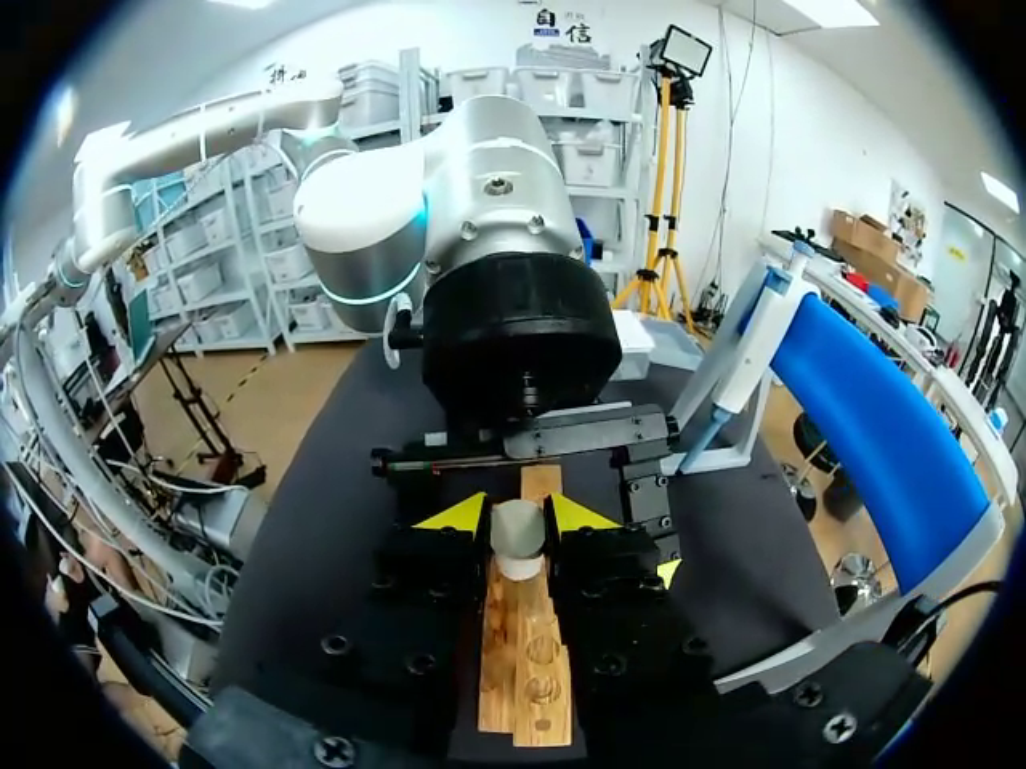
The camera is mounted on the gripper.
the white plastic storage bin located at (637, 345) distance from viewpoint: 0.505 metres.
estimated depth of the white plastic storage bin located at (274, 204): 1.511 metres.
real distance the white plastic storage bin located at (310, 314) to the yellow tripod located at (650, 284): 2.161 metres.
